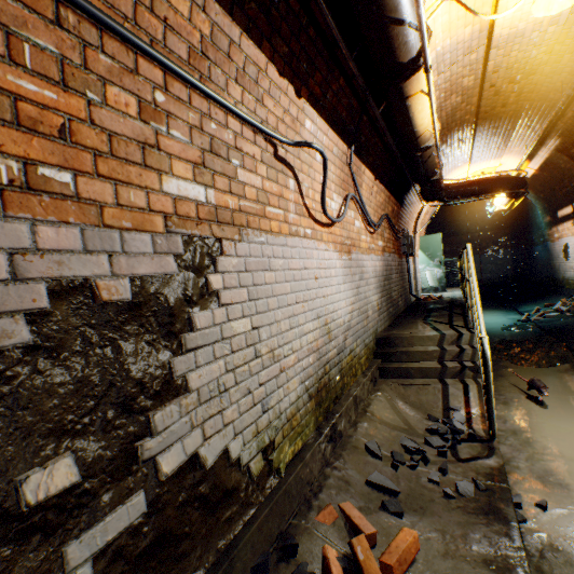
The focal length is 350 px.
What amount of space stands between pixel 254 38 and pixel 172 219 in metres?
1.36

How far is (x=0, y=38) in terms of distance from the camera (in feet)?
3.56

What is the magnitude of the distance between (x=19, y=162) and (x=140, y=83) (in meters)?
0.67

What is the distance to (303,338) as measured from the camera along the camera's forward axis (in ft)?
9.46

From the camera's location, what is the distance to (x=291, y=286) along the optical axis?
2.77 m

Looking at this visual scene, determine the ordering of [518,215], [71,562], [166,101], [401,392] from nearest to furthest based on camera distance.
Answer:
[71,562], [166,101], [401,392], [518,215]

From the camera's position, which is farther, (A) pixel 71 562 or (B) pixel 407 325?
(B) pixel 407 325

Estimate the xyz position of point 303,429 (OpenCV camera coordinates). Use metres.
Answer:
(0.14, 1.16, 2.71)

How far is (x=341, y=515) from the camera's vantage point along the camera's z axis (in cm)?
225

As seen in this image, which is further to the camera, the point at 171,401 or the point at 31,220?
the point at 171,401

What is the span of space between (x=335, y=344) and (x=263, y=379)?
4.88ft

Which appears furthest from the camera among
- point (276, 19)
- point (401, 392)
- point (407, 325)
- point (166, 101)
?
point (407, 325)

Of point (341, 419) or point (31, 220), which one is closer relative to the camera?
point (31, 220)

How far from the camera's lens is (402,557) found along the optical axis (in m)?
1.91

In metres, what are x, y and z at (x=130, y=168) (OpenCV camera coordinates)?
(-0.63, -0.47, 1.46)

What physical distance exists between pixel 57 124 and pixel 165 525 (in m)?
1.58

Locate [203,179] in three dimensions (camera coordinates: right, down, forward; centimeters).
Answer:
(-44, -56, 188)

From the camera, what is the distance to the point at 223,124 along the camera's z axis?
6.73 ft

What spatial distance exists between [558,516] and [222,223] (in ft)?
10.6

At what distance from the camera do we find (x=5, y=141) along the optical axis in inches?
42.4

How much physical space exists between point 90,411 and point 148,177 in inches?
38.1

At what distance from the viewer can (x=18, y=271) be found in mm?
1064

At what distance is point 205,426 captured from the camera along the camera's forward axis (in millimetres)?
1711
